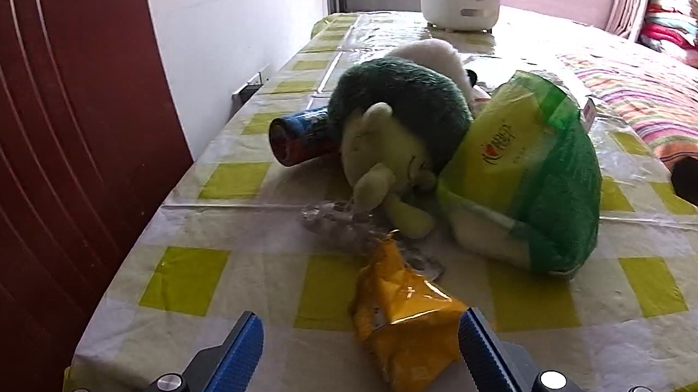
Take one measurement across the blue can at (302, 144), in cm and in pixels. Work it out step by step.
Real size ≈ 4.0 cm
Opposite edges: (295, 113), (306, 161)
Size in pixels = sqrt((306 - 295)^2 + (161 - 113)^2) = 49 px
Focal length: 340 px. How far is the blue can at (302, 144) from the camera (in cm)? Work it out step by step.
Distance = focal length * real size / size in pixels = 340 * 4.0 / 49 = 27.8 cm
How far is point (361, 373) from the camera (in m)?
0.157
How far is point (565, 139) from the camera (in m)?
0.180
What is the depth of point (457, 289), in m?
0.192
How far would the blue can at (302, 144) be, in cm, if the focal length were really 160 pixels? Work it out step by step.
Distance = focal length * real size / size in pixels = 160 * 4.0 / 49 = 13.1 cm
